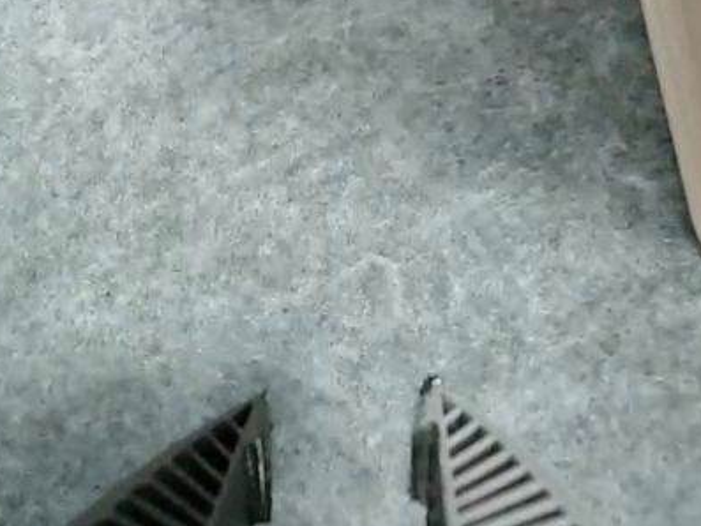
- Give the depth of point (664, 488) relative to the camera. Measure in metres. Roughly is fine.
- 0.16 m
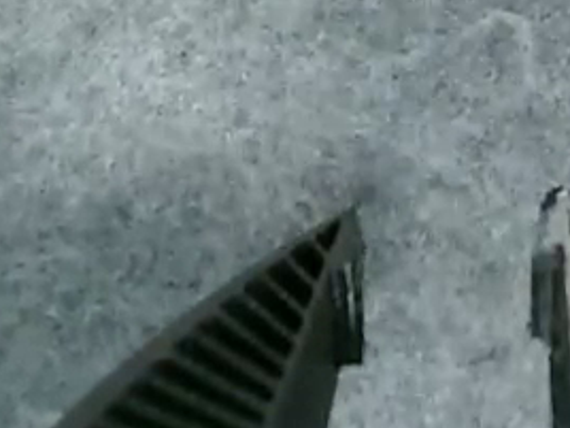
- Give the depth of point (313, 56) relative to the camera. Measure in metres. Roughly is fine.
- 0.18 m
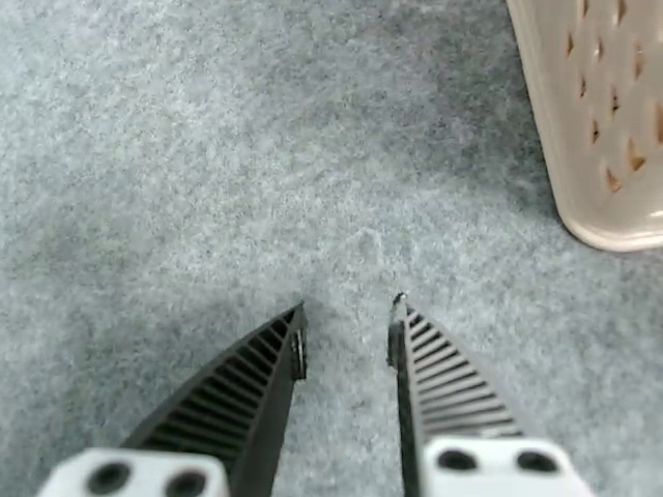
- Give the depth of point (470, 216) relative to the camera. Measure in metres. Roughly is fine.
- 0.17 m
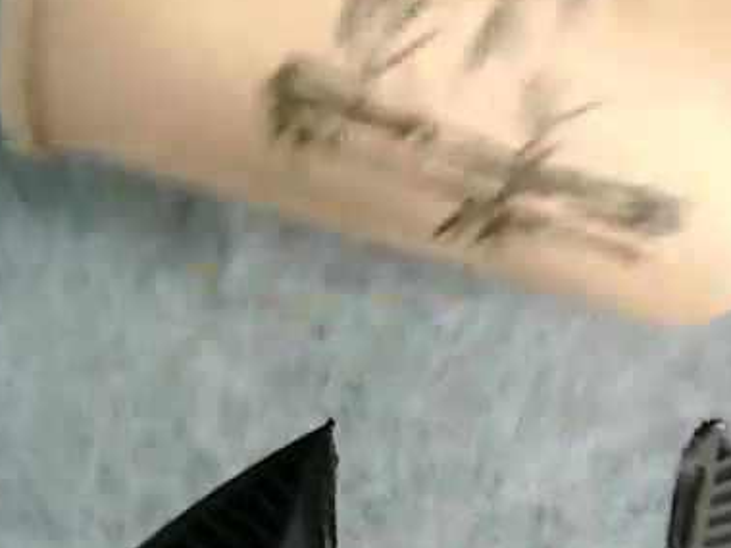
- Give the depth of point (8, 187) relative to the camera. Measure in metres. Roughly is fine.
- 0.15 m
